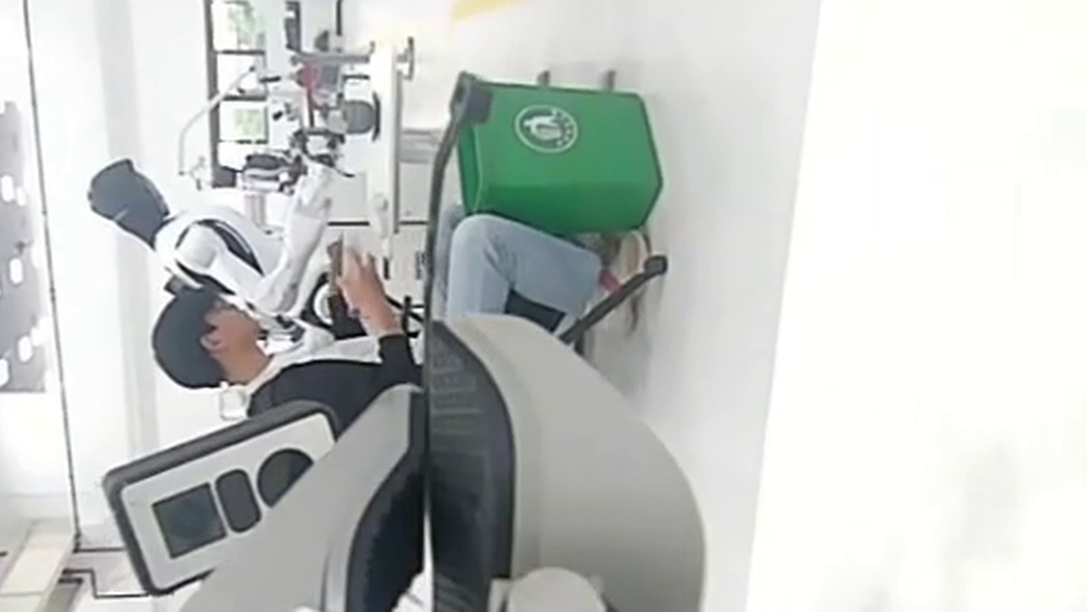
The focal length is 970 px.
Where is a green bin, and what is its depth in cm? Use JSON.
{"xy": [571, 164], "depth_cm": 229.2}
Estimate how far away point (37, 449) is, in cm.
771.9
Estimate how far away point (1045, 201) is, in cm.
29.9
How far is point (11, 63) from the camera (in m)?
7.462
